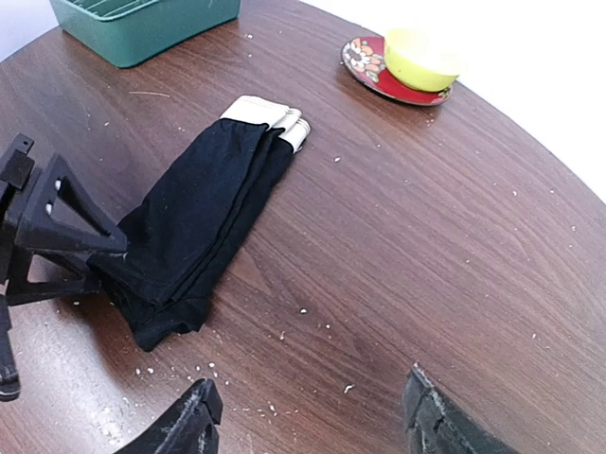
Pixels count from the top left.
Q: Judging from the image, how far is the surface at (x=225, y=208) from the surface at (x=186, y=207)?
A: approx. 0.034 m
Q: Judging from the image, how far is the surface at (x=457, y=377) from the surface at (x=241, y=417)?
A: approx. 0.171 m
Q: Judging from the image, how far is the surface at (x=297, y=433) from the surface at (x=198, y=175)?
A: approx. 0.218 m
Q: The surface at (x=186, y=207) closer than the surface at (x=241, y=417)? Yes or no?
A: no
Q: Between the surface at (x=270, y=137) and the surface at (x=457, y=377), which is further from where the shot was taken?
A: the surface at (x=270, y=137)
